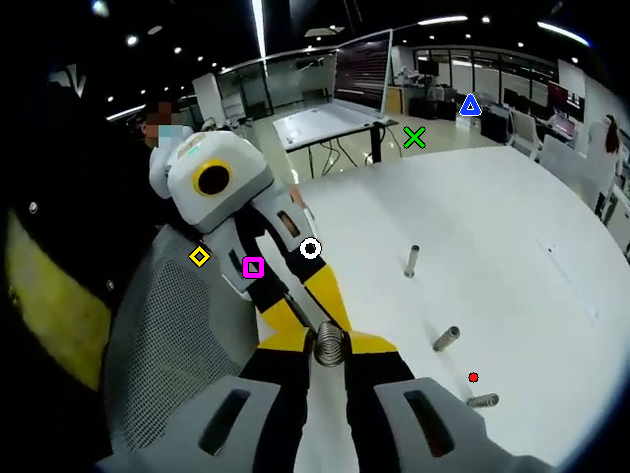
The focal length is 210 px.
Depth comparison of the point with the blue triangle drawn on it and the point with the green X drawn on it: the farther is the point with the blue triangle drawn on it.
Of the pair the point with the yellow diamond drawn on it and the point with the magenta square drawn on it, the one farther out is the point with the yellow diamond drawn on it.
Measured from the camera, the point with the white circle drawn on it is 14.4 centimeters away.
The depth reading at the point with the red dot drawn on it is 16.5 centimeters.
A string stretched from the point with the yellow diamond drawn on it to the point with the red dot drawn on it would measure 40.9 centimeters.
